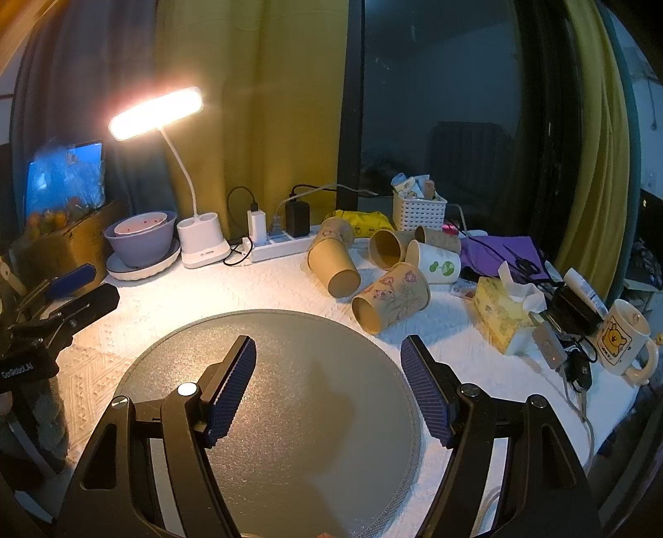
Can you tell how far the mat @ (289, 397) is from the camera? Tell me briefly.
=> The mat @ (289, 397) lies at roughly 8.8in from the camera.
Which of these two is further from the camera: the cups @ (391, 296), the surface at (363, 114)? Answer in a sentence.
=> Checking the cups @ (391, 296) against the surface at (363, 114), the farther from the camera turns out to be the surface at (363, 114).
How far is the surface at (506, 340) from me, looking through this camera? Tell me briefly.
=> The surface at (506, 340) appears at a camera distance of 9.9in.
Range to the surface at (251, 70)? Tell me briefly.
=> The depth at the surface at (251, 70) is 14.8in.
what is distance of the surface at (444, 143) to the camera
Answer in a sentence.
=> The distance between the camera and the surface at (444, 143) comes out to 26.3in.
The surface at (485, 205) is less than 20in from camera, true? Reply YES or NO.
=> NO.
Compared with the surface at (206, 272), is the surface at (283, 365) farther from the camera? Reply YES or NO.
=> NO.
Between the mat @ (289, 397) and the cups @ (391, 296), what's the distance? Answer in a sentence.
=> The real-world distance between the mat @ (289, 397) and the cups @ (391, 296) is approximately 6.3in.
